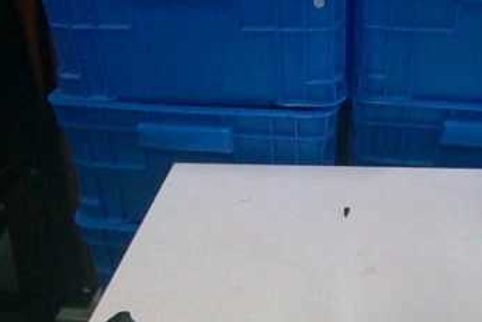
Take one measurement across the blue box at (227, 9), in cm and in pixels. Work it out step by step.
Real span: about 29.9 cm
Endpoints: (45, 9), (344, 9)
Apparent span = 344 - 45 = 299 px
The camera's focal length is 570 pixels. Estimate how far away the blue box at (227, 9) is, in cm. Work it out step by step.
Depth = focal length * real span / apparent span = 570 * 29.9 / 299 = 57.0 cm
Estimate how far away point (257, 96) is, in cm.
58.4
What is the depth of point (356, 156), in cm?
66.5
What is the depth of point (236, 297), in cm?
42.9
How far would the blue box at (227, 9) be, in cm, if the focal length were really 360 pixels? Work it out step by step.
Depth = focal length * real span / apparent span = 360 * 29.9 / 299 = 36.0 cm
